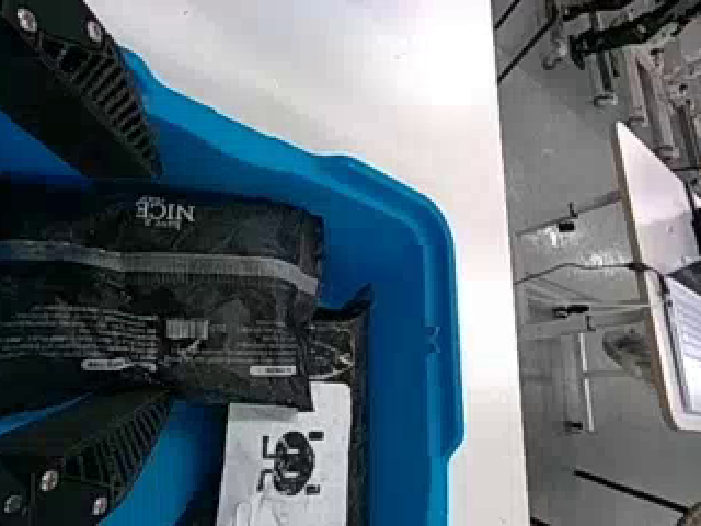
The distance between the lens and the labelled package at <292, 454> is 20.4 centimeters.
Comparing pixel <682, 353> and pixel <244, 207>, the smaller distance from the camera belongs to pixel <244, 207>.
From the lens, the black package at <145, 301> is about 17.0 centimeters away.
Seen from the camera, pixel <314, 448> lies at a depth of 20.9 centimeters.
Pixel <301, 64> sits 31.3 centimeters from the camera.
